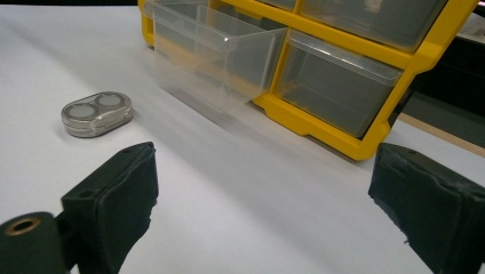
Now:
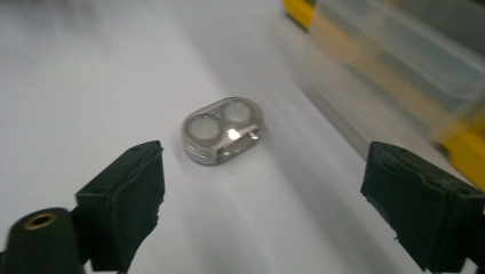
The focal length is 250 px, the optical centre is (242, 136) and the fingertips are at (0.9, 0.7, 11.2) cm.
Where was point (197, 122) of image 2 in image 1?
[75, 109]
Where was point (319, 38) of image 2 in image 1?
[164, 52]
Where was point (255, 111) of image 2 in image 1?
[125, 100]
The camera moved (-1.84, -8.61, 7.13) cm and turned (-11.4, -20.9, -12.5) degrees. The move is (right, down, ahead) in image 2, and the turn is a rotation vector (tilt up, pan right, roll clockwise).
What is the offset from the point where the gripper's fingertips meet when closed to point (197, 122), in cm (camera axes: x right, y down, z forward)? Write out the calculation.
Match in image 1: (75, 109)
Lens distortion: small
With the camera's turn undone = (75, 109) rotated by (11.4, 20.9, 12.5) degrees = (193, 41)
Disparity in y = 41 − 122 = -81 px
Pixels from centre = 41 − 136 = -95 px
Depth = (focal length × move down − pixels from centre × move ahead) / disparity = (250 × (-8.61) − (-95) × 7.13) / (-81) = (-2152.5 − (-677.35)) / (-81) = -1475.15 / (-81) = 18.2 cm
Right of the camera = (x − centre x) × depth / focal length = (197 − 242) × 18.2 / 250 = -3.3 cm
Down from the camera = (y − centre y) × depth / focal length = (122 − 136) × 18.2 / 250 = -1.0 cm
Offset = (right, down, depth) − fingertips = (-3.3, -1.0, 18.2) − (0.9, 0.7, 11.2) = (-4.2, -1.7, 7.0) cm
Would the fingertips close on that exact spot? no
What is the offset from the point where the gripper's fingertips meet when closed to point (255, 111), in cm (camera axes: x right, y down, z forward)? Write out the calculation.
Match in image 1: (125, 100)
Lens distortion: small
With the camera's turn undone = (125, 100) rotated by (11.4, 20.9, 12.5) degrees = (235, 38)
Disparity in y = 38 − 111 = -73 px
Pixels from centre = 38 − 136 = -98 px
Depth = (focal length × move down − pixels from centre × move ahead) / disparity = (250 × (-8.61) − (-98) × 7.13) / (-73) = (-2152.5 − (-698.74)) / (-73) = -1453.76 / (-73) = 19.9 cm
Right of the camera = (x − centre x) × depth / focal length = (255 − 242) × 19.9 / 250 = 1.0 cm
Down from the camera = (y − centre y) × depth / focal length = (111 − 136) × 19.9 / 250 = -2.0 cm
Offset = (right, down, depth) − fingertips = (1.0, -2.0, 19.9) − (0.9, 0.7, 11.2) = (0.1, -2.7, 8.7) cm
Would the fingertips close on that exact spot? no
